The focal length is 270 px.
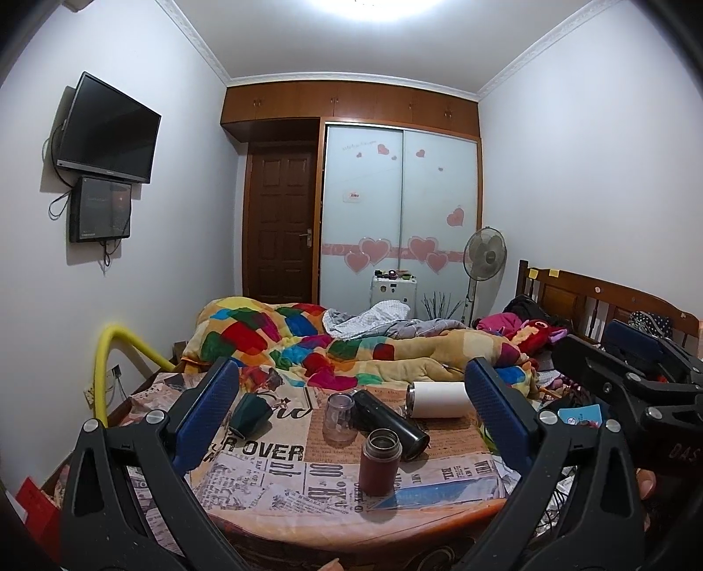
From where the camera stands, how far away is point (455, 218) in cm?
239.6

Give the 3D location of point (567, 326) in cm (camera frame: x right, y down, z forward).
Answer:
(112.5, 22.4, 107.1)

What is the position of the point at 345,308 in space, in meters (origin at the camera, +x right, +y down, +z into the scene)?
(-0.067, 0.233, 2.498)

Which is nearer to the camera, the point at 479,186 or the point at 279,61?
the point at 279,61

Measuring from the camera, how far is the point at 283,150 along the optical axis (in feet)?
9.28

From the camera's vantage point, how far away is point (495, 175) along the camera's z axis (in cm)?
206.8

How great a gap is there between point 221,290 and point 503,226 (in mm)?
2798

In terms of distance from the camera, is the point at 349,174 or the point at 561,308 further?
the point at 349,174

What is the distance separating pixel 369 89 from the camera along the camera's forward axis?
2130 mm

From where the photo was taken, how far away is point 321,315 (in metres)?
1.35

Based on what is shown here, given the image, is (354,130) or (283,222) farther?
(283,222)

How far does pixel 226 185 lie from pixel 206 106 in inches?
37.74

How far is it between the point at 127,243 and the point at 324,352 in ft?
4.19

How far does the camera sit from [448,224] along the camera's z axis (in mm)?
2402

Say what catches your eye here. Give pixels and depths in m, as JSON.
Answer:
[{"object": "newspaper-print worktop", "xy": [264, 461], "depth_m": 0.407}, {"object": "bed", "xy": [308, 347], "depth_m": 1.073}]

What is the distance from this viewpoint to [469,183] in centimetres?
234.6

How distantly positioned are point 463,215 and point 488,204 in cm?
27.8

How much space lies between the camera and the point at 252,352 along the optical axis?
888mm
